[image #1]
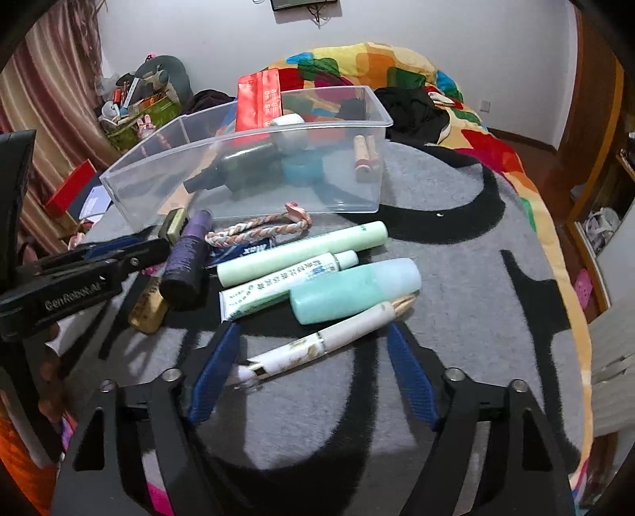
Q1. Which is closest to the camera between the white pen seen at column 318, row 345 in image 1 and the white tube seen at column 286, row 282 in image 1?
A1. The white pen.

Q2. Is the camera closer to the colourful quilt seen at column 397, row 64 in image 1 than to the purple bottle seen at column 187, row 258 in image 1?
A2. No.

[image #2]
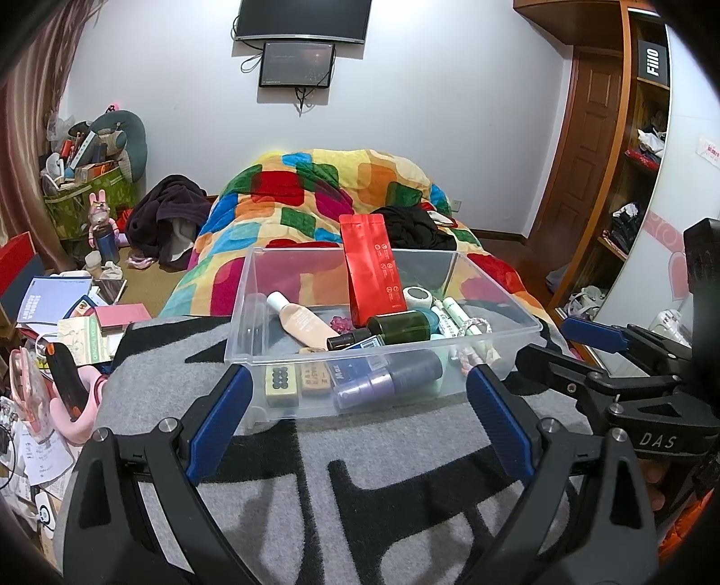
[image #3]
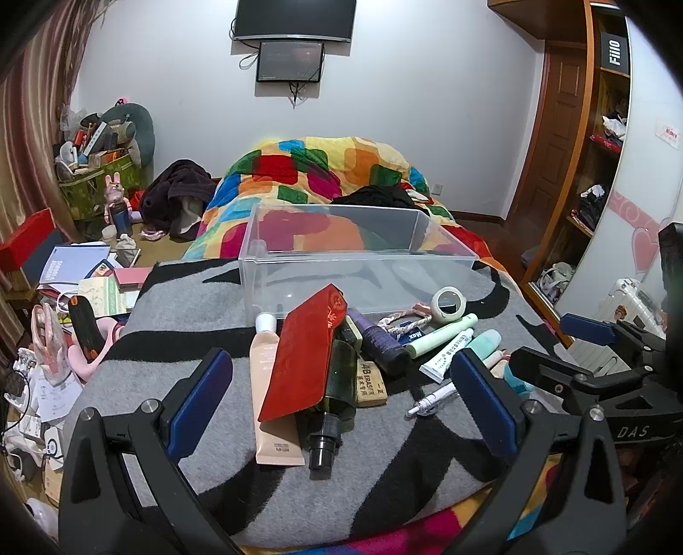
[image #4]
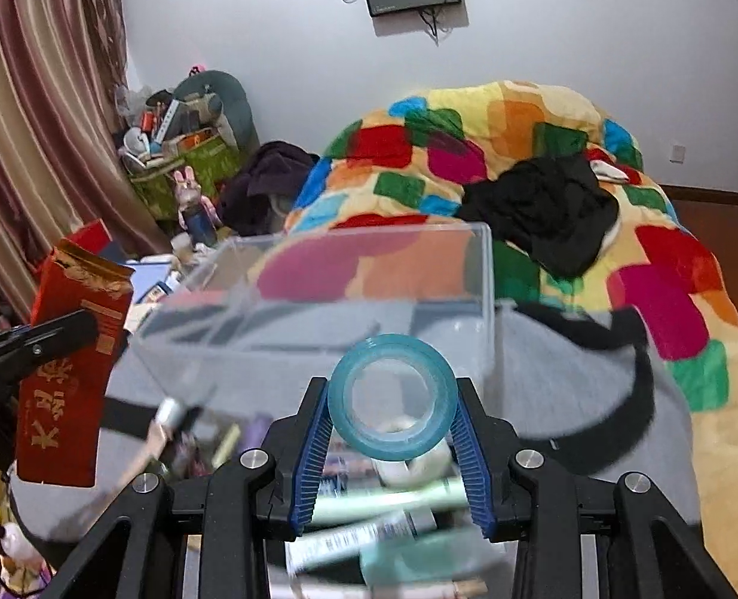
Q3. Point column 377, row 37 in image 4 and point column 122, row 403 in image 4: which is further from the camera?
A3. Point column 377, row 37 in image 4.

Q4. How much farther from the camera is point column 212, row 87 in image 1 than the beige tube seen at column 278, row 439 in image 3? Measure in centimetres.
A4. 121.0 cm.

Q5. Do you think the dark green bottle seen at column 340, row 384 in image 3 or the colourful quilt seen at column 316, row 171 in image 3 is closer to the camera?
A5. The dark green bottle.

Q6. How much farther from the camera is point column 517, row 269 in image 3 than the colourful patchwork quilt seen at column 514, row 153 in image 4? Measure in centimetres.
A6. 86.6 cm.

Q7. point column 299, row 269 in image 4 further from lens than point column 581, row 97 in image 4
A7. No.

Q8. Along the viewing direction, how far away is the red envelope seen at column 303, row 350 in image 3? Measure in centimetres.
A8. 17.2 cm.

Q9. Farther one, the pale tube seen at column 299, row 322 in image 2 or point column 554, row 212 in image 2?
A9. Point column 554, row 212 in image 2.

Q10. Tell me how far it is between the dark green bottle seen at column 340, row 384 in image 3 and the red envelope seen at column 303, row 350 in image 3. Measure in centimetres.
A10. 3.4 cm.

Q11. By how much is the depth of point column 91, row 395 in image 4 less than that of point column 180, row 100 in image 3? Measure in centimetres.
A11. 103.4 cm.

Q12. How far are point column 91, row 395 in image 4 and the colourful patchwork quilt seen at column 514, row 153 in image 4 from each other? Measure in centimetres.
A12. 85.9 cm.

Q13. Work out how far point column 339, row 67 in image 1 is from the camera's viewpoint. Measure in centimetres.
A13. 62.9 cm.

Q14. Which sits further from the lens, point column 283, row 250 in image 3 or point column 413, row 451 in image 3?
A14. Point column 283, row 250 in image 3.

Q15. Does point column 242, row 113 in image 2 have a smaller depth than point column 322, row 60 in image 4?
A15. Yes.

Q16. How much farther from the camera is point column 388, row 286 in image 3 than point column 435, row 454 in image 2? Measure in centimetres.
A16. 9.2 cm.

